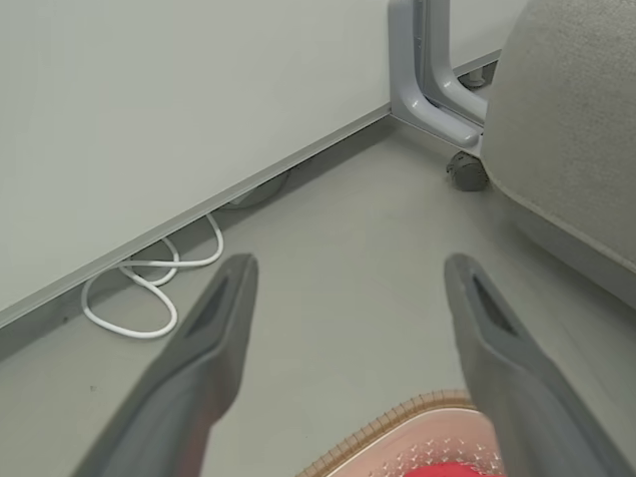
| direct distance the surface at <567, 418>–the caster seen at <466, 169> (cm) | 66.5 |
| estimated depth of the caster seen at <466, 169> (cm) | 69.1 |
| the surface at <156, 204> camera distance (cm) | 60.5 |
| depth reading for the surface at <477, 120> (cm) | 73.5 |
| the surface at <567, 418>-the surface at <548, 22> closer to camera | surface at <567, 418> |
| the surface at <467, 38> distance from lens (cm) | 78.2 |
| the surface at <440, 319> distance from lens (cm) | 56.6 |
| sensor-to-surface at <327, 92> distance (cm) | 66.7 |
